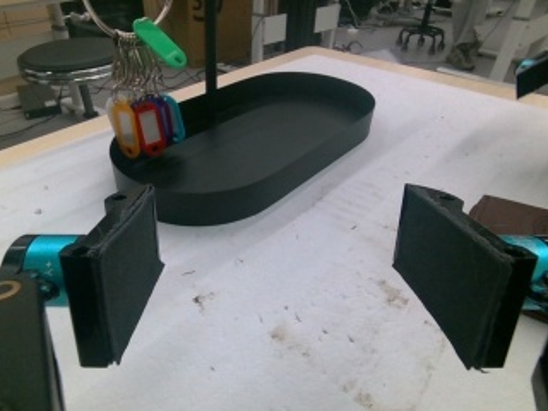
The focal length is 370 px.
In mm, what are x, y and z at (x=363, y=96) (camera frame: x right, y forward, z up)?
(99, 423, 121)

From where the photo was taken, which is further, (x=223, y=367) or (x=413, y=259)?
(x=223, y=367)

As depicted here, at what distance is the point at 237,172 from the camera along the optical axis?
329mm

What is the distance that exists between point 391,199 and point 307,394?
18.1 cm

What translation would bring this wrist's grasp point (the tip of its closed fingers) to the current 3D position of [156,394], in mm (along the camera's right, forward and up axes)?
(-56, 56, -81)

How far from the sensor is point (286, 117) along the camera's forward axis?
0.427m

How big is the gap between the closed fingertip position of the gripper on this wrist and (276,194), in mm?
179

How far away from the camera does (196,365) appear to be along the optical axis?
183mm

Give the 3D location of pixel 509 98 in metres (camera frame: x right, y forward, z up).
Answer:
(0.310, 0.513, 0.142)

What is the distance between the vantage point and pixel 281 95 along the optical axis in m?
0.474

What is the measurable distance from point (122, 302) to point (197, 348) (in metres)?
0.125

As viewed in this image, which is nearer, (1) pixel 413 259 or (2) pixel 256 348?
(1) pixel 413 259

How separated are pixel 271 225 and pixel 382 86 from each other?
344 mm

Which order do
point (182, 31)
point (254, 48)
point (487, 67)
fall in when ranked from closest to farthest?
point (254, 48) < point (182, 31) < point (487, 67)

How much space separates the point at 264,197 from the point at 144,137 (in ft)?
0.367

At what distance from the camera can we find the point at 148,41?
0.863ft

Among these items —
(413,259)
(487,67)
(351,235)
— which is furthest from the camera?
(487,67)

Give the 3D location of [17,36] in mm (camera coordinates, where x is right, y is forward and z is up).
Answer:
(-1050, 1435, 693)

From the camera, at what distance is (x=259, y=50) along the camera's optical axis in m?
2.201

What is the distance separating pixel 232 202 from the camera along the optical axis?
10.40 inches

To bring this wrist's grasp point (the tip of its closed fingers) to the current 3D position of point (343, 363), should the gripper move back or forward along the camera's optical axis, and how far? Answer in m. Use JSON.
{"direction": "forward", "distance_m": 0.076}

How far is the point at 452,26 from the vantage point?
116.13 inches

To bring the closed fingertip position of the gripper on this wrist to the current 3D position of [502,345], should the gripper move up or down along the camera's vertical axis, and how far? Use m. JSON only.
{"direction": "down", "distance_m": 0.020}

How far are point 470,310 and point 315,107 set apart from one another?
40.2 cm

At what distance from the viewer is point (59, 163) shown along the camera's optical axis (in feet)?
1.072

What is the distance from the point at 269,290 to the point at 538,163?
12.09 inches

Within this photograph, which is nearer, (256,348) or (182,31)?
(256,348)
